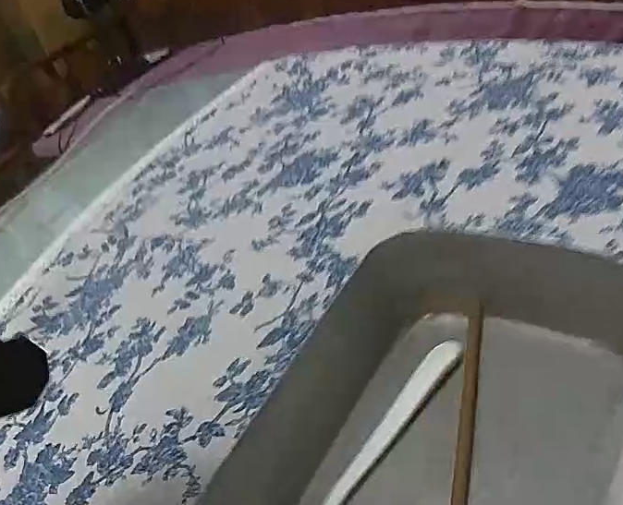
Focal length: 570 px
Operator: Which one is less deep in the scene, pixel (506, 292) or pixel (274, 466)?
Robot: Pixel (274, 466)
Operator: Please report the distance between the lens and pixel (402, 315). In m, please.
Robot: Approximately 0.279 metres
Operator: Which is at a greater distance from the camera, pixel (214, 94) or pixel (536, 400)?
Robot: Pixel (214, 94)
